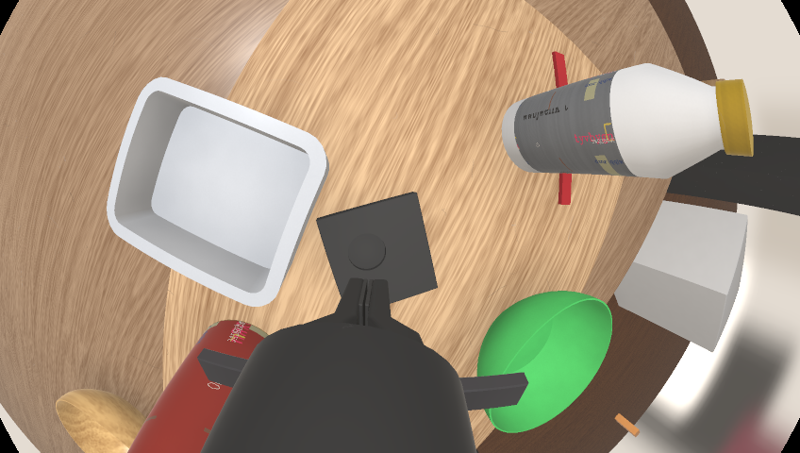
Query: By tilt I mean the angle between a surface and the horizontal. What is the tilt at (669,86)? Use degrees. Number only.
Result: 64
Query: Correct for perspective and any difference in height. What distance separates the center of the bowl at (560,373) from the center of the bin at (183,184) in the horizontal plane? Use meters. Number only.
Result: 0.245
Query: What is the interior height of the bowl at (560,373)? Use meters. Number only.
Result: 0.054
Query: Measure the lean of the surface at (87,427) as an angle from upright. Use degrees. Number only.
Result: 25
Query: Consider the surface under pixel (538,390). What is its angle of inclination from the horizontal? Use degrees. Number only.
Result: 67
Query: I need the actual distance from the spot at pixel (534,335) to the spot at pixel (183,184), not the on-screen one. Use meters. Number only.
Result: 0.286
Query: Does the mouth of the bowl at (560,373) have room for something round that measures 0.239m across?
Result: no
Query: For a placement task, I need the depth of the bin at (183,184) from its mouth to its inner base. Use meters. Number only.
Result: 0.037
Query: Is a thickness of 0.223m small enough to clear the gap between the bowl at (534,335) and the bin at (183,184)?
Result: no
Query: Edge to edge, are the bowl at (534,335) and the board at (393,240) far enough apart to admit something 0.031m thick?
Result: yes
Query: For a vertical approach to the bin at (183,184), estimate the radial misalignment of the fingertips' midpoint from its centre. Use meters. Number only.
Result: 0.097
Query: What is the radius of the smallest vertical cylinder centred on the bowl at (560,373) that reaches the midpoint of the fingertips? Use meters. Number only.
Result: 0.148
